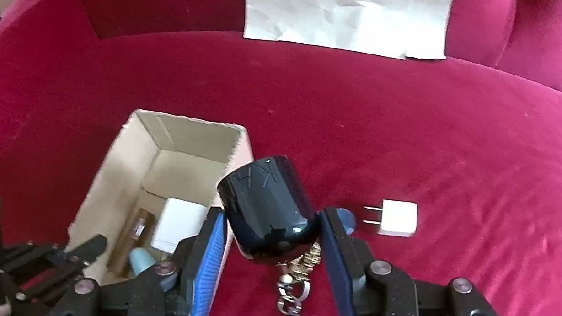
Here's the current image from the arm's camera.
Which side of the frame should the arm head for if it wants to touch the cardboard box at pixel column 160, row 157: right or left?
Left.
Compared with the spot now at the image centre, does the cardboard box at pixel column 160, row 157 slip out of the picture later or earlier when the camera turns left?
Later.
